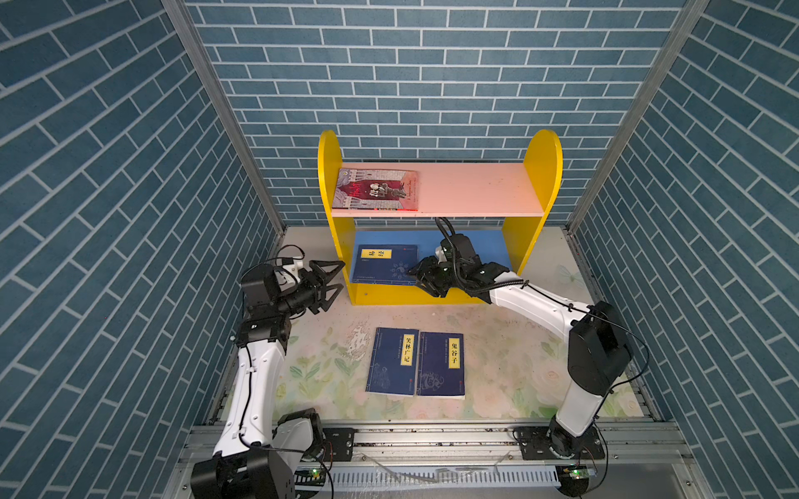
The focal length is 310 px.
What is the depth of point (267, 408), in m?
0.463
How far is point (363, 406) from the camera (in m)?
0.816
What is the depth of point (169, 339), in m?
0.708
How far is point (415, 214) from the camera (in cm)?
70.6
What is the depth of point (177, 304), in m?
0.734
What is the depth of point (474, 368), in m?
0.880
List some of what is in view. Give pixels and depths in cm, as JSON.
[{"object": "illustrated red grey book", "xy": [378, 190], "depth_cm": 74.1}, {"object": "blue book underneath", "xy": [441, 374], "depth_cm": 85.6}, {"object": "blue book", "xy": [393, 360], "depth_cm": 87.2}]
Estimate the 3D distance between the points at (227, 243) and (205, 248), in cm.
9.7
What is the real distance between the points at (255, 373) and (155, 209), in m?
0.466
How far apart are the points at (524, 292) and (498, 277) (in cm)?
6.8
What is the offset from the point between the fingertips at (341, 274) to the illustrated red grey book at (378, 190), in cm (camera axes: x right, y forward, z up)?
9.3, -1.8, 20.4
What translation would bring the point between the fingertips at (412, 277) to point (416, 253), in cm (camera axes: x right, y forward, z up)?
1.2, 8.1, 6.7
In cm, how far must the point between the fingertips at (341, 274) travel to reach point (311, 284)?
11.2
